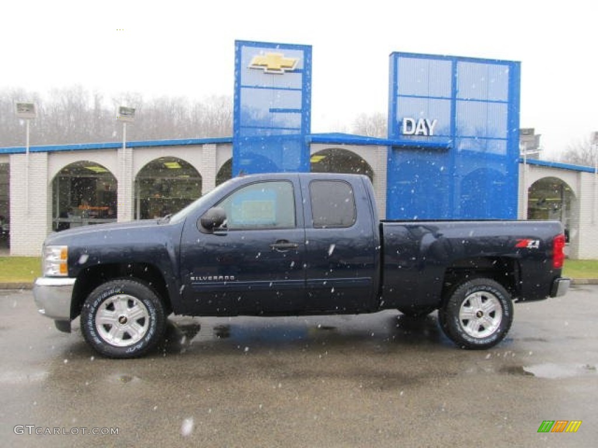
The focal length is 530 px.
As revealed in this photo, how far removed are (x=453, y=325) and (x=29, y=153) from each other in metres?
15.2

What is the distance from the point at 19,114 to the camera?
49.9ft

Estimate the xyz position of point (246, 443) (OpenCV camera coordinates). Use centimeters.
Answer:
(-35, 144, 346)

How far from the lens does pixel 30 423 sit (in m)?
3.74

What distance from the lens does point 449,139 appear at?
17.1m

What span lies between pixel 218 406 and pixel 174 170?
18.9 meters

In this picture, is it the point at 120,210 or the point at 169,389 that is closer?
the point at 169,389

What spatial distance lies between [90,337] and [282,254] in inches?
82.4

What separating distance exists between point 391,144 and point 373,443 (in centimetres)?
1392

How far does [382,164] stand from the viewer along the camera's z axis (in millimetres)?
17266

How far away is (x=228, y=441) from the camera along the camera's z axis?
3.49 meters

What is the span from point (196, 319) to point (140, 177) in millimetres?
17466

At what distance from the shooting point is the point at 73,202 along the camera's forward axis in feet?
74.9

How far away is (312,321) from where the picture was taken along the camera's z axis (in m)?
7.35

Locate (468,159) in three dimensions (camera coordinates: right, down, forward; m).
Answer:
(5.50, -2.10, 17.23)

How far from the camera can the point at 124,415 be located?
3900mm

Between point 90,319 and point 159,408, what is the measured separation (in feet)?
5.57

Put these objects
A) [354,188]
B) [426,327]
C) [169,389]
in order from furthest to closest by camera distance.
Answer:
[426,327] → [354,188] → [169,389]

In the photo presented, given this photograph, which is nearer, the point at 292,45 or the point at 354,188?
the point at 354,188

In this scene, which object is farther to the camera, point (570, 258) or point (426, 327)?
point (570, 258)

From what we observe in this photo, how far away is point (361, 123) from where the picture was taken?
190 ft

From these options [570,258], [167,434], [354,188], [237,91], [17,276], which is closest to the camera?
[167,434]

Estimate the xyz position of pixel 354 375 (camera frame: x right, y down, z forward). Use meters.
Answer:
(0.51, 1.41, 4.90)
